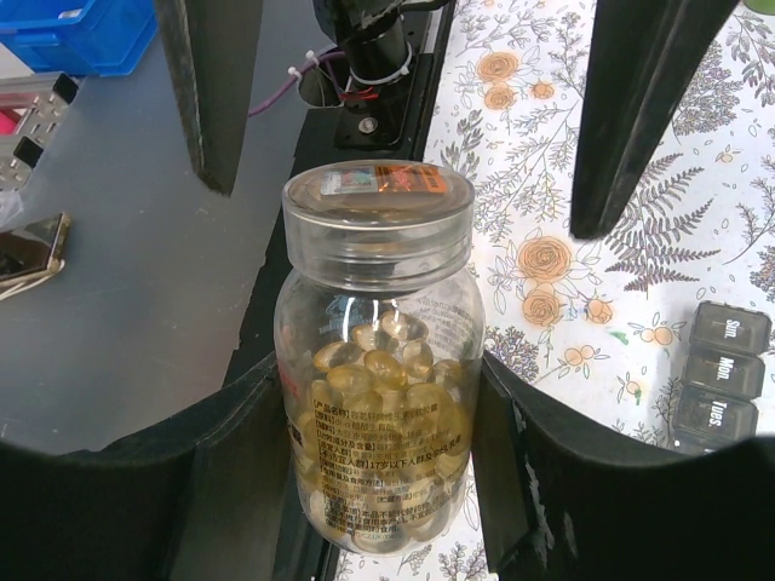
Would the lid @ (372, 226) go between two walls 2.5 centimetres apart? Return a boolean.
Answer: false
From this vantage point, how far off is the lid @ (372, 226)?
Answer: ~3.3 inches
